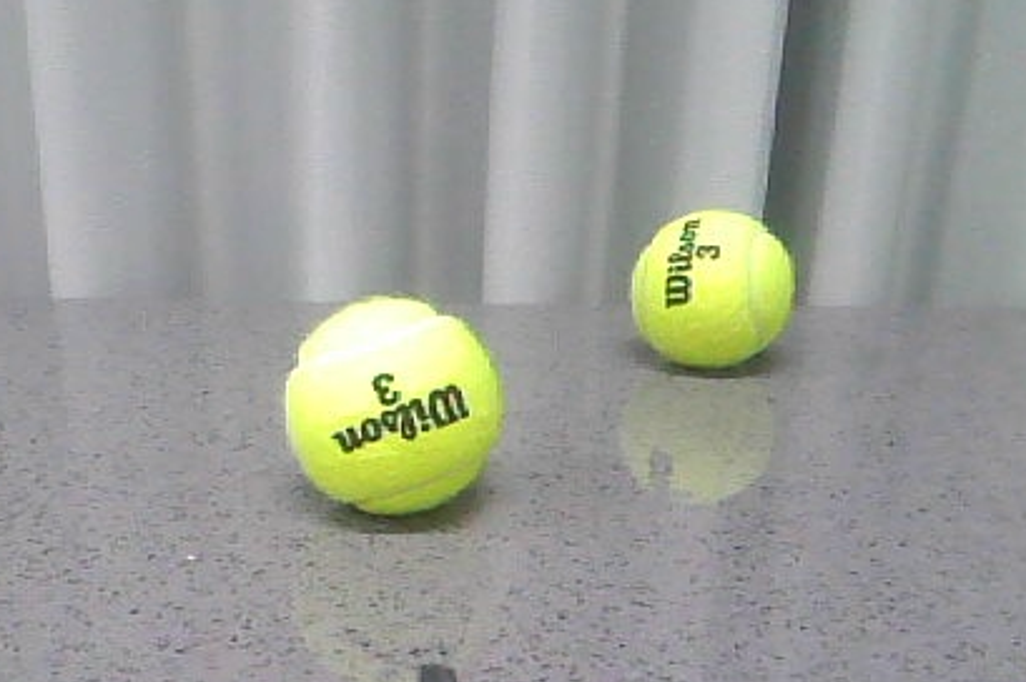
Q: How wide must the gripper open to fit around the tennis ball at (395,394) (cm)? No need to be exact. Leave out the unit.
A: 7
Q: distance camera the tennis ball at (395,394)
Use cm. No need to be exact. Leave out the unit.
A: 36
